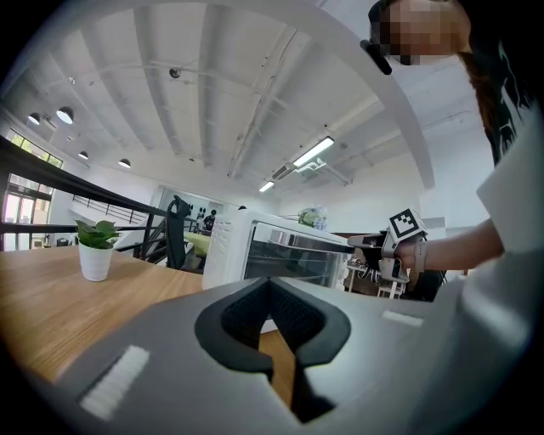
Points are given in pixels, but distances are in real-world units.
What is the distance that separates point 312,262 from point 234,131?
4.176 meters

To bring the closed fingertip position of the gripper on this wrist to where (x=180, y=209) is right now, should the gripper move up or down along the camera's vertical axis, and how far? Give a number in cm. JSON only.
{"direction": "up", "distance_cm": 10.1}

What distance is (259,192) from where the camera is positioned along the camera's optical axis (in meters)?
6.713

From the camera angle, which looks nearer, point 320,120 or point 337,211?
point 320,120

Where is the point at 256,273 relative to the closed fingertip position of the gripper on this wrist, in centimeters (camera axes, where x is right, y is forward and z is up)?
(-3.6, 14.2, -6.8)

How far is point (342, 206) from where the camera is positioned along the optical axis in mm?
3442

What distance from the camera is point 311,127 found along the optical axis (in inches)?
101.93

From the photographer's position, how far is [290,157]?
390.1 centimetres

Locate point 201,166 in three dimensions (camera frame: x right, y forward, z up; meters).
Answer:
(-3.318, 5.558, 2.383)

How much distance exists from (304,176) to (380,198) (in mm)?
2175

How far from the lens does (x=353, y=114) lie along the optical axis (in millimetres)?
1791

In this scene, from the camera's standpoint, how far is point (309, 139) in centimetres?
296.7

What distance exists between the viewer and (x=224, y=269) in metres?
0.208

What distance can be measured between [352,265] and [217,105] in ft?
15.387

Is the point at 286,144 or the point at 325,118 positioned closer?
the point at 325,118

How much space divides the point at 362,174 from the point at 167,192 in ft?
26.949

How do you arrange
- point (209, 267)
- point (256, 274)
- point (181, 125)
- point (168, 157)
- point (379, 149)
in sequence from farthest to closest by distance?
1. point (168, 157)
2. point (181, 125)
3. point (379, 149)
4. point (209, 267)
5. point (256, 274)

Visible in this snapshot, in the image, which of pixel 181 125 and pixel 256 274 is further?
pixel 181 125

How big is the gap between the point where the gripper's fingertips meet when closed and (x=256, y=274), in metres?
0.164

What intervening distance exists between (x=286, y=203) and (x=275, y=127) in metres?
4.140

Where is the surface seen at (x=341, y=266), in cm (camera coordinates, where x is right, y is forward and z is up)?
(24.4, 38.4, -17.5)

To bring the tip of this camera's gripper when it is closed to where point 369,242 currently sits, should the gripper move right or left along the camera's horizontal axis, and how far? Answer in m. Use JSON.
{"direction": "right", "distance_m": 0.241}

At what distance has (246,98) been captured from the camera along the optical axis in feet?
7.324

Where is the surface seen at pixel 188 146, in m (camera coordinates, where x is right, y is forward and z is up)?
(-3.391, 4.448, 2.872)

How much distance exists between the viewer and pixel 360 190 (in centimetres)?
293.8

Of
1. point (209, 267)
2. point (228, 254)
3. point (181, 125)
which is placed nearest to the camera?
point (228, 254)

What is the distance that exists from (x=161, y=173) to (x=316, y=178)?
6765 millimetres
